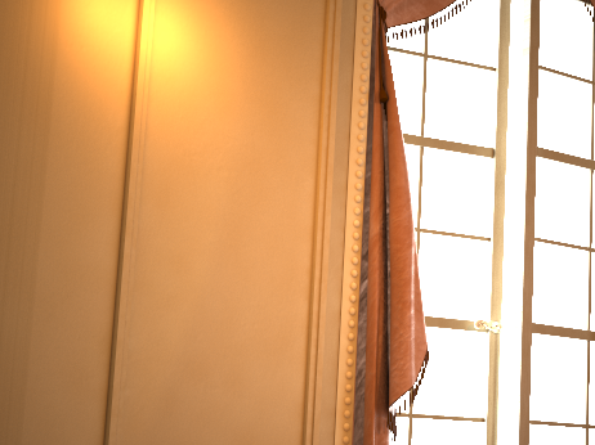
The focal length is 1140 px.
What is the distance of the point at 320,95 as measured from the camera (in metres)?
3.50

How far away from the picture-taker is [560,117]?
406 cm

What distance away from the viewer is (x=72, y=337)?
2.85 m

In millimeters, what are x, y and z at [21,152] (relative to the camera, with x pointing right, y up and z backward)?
(-660, 166, -2787)

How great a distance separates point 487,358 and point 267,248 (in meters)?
1.01

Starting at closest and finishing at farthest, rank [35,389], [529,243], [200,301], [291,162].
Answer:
[35,389] → [200,301] → [291,162] → [529,243]

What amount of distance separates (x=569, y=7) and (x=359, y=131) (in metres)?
1.12

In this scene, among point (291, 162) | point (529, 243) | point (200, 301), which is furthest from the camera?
point (529, 243)

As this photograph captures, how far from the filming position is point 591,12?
4220 mm

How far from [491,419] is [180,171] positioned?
1.44 m

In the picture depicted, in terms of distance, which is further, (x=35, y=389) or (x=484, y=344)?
(x=484, y=344)

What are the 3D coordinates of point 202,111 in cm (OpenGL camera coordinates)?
(-26, 31, -323)

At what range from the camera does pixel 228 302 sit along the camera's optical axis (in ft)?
10.5

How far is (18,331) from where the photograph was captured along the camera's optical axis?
2.73m

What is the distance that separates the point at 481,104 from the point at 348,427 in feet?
4.37

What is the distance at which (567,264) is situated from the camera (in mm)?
3980

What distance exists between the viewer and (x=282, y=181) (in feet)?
11.1

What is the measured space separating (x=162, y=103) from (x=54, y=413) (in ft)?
2.93

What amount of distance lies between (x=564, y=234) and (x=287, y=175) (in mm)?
1157

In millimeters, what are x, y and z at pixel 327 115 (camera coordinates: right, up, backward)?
(93, 325, -3490)

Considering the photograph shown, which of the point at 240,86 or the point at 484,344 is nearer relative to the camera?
the point at 240,86

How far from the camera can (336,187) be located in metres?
3.49
